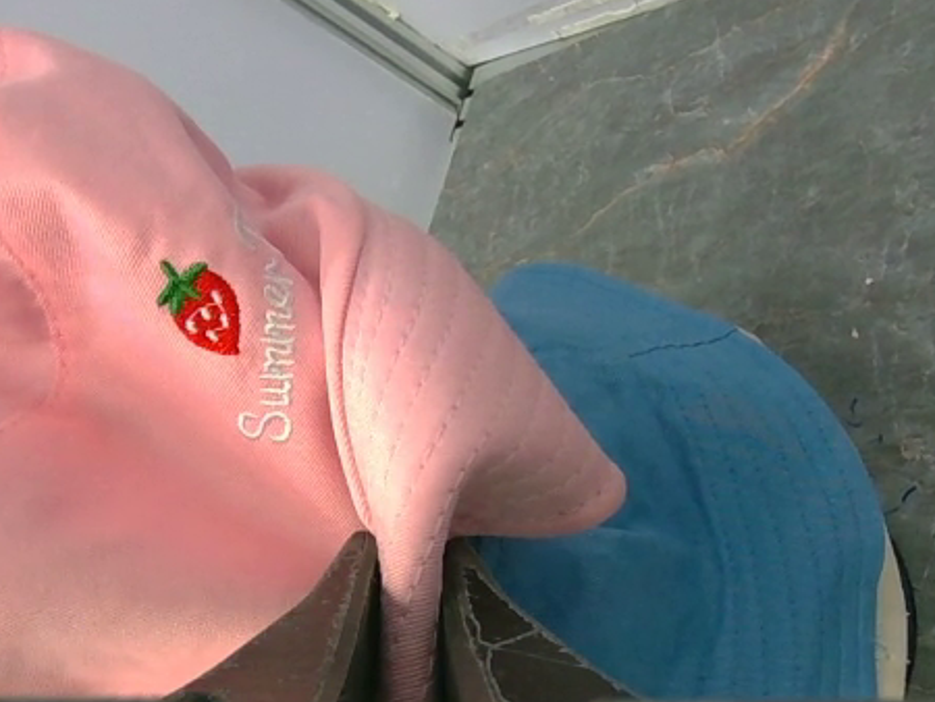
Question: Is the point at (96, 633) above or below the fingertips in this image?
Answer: Below

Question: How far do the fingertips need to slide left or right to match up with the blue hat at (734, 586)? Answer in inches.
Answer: 3.3 inches to the right

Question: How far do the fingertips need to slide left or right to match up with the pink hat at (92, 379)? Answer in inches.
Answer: 2.3 inches to the left

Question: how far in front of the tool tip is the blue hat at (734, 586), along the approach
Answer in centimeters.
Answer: About 2.5 centimeters

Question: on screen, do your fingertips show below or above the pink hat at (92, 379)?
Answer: Below

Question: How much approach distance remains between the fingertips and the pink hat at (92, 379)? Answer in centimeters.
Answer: About 2.5 centimeters

